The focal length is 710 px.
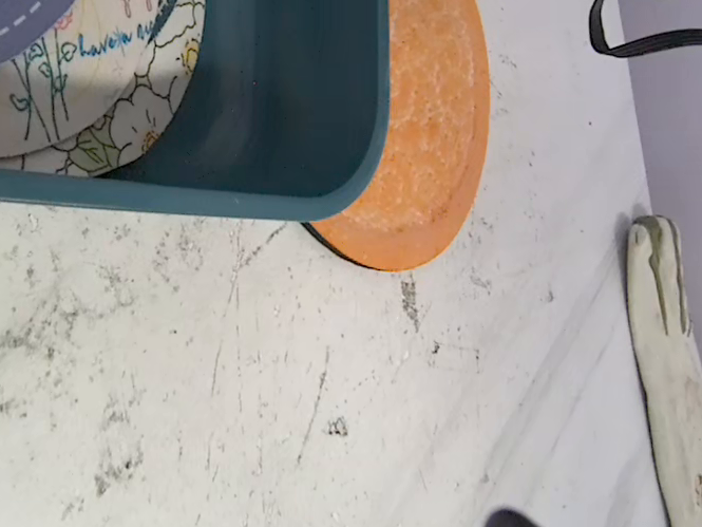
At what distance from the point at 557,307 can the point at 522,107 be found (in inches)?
5.02

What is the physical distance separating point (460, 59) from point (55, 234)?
296mm

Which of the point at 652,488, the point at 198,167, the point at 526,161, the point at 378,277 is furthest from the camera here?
the point at 652,488

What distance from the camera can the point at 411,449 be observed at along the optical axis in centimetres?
41.3

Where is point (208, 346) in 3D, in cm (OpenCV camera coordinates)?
(-6.1, 3.3, 30.4)

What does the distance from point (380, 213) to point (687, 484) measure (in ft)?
1.29

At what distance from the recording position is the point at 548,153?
552 millimetres

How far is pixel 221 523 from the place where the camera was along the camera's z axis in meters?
0.31

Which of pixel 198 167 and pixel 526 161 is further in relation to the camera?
pixel 526 161

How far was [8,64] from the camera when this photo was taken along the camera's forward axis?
20.6 cm

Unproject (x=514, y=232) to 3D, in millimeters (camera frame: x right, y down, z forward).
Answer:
(96, -22, 510)

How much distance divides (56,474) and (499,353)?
0.30m

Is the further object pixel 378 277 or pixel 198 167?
pixel 378 277

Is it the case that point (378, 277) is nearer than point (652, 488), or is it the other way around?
point (378, 277)

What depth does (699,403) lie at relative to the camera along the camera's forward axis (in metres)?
0.69

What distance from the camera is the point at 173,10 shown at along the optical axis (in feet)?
0.90

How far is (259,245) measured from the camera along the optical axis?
1.084ft

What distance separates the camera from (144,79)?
0.856 feet

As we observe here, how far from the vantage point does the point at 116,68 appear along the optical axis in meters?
0.24

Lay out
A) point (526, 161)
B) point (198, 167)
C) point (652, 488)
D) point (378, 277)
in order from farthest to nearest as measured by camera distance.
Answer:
1. point (652, 488)
2. point (526, 161)
3. point (378, 277)
4. point (198, 167)

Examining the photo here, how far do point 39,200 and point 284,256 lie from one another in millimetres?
182

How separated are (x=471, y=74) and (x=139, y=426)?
29.8 centimetres

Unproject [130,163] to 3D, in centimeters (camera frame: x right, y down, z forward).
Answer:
(-8.2, -3.5, 25.7)
